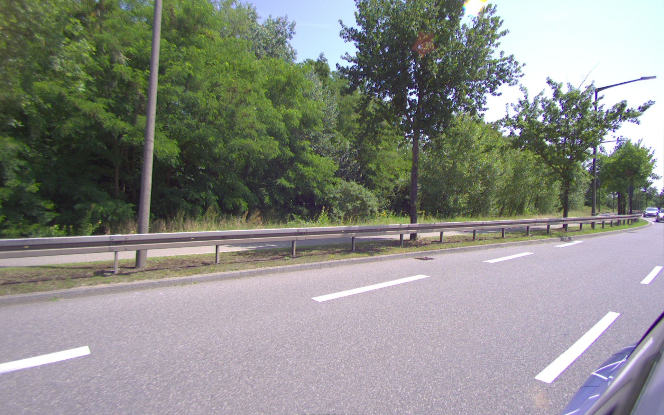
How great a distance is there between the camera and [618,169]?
26200 millimetres

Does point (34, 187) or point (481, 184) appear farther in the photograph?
point (481, 184)

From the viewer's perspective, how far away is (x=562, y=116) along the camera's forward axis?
56.1 ft

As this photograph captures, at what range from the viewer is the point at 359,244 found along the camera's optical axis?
11.2 metres

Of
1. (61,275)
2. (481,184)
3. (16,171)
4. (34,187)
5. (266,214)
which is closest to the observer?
(61,275)

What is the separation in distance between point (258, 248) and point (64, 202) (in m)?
7.75

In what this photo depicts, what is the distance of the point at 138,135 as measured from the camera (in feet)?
34.7

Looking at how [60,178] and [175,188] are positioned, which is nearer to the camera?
[60,178]

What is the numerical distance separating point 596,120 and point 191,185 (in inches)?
759

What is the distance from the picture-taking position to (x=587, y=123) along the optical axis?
16.5 meters

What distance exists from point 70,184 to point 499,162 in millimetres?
24371

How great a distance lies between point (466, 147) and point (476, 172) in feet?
7.43

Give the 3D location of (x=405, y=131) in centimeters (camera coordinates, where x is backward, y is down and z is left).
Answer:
(-1299, -263, -293)

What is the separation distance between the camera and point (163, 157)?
36.8 ft

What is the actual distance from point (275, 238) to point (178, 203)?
775cm

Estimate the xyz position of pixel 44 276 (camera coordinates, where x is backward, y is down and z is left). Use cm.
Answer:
(-623, 127, 515)

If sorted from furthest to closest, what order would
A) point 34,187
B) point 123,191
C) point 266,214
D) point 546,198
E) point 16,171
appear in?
point 546,198 > point 266,214 > point 123,191 > point 34,187 > point 16,171

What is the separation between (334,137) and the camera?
22.1 m

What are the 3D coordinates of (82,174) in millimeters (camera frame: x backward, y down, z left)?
(-12029, -995, 8575)

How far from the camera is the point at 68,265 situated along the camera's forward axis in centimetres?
732

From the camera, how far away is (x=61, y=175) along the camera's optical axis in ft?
37.5

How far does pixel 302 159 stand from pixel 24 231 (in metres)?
12.1
